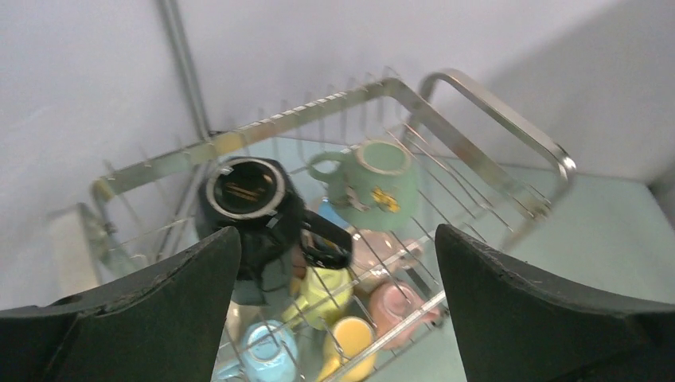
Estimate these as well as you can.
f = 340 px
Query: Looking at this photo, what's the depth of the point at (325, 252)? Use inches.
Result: roughly 11.1 inches
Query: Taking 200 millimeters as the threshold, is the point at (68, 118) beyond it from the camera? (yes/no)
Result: yes
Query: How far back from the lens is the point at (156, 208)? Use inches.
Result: roughly 27.5 inches
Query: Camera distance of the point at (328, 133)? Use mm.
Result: roughly 852 millimeters
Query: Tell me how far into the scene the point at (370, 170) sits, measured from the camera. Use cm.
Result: roughly 30.1 centimeters
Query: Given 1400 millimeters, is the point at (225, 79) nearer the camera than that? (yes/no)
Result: yes
